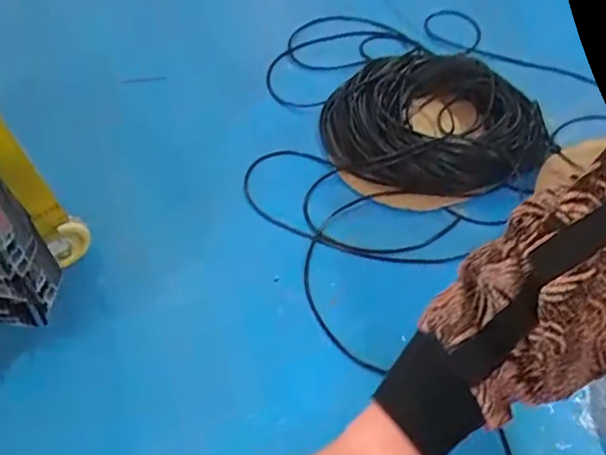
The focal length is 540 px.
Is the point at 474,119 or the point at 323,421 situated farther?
the point at 474,119

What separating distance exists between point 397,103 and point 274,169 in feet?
1.35

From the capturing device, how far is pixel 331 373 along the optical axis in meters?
1.29

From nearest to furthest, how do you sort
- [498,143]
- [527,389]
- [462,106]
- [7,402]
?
1. [527,389]
2. [7,402]
3. [498,143]
4. [462,106]

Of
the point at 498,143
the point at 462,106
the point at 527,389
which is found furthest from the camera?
the point at 462,106

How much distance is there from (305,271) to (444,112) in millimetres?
625

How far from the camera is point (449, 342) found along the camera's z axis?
36.1cm

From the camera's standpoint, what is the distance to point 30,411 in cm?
118.7

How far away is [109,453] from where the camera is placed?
123.7 cm

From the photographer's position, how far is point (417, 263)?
1.35m

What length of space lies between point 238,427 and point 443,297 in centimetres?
97.2

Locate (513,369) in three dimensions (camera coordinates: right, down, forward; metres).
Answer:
(0.141, 0.095, 0.360)

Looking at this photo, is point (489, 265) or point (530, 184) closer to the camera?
point (489, 265)

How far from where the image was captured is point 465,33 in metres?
1.73

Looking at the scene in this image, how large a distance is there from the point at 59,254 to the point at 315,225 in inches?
23.53

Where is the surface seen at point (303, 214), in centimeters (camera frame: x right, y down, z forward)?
(0.2, -3.2, 137.2)

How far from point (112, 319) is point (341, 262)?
1.878 feet

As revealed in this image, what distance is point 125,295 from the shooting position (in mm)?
1407

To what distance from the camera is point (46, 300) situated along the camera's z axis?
3.134ft

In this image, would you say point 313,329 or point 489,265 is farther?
point 313,329

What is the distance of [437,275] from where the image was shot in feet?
4.42

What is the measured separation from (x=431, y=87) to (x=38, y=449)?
1.39m

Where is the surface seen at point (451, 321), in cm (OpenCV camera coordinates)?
(10.3, 6.5, 37.5)
